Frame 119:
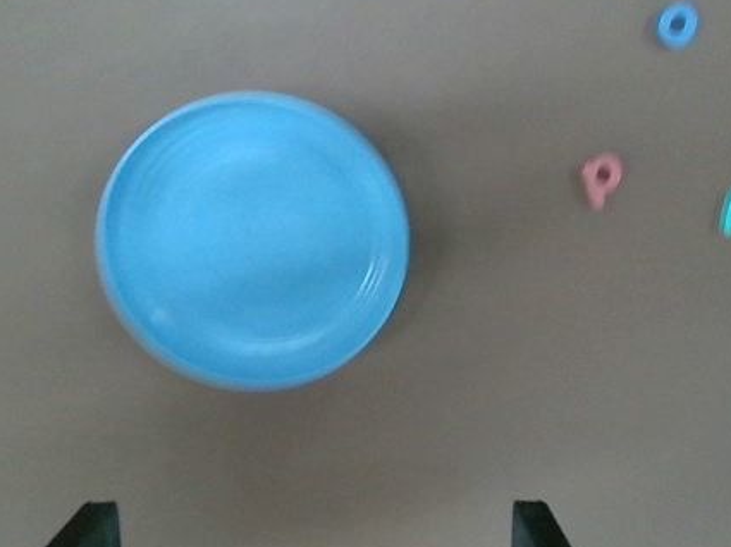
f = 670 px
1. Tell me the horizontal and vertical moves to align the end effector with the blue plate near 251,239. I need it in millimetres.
62 millimeters left and 53 millimeters up.
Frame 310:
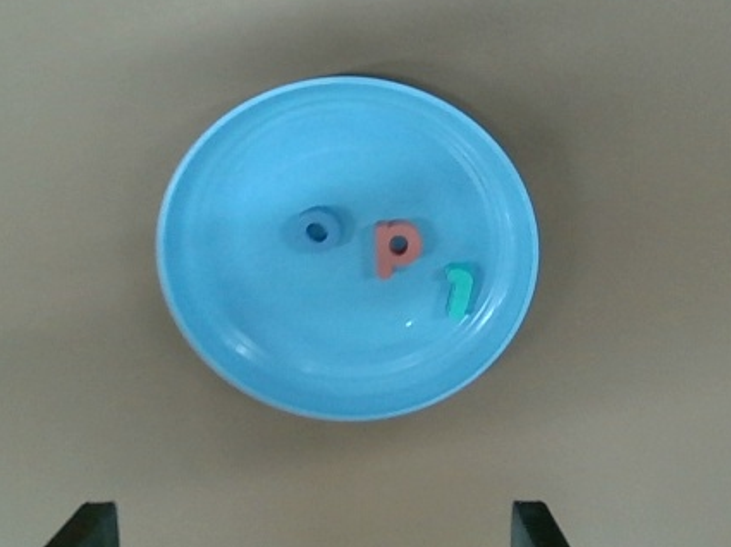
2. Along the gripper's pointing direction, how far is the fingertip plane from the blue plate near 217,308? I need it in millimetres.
208 millimeters.
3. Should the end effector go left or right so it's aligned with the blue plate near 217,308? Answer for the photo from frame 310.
Left.
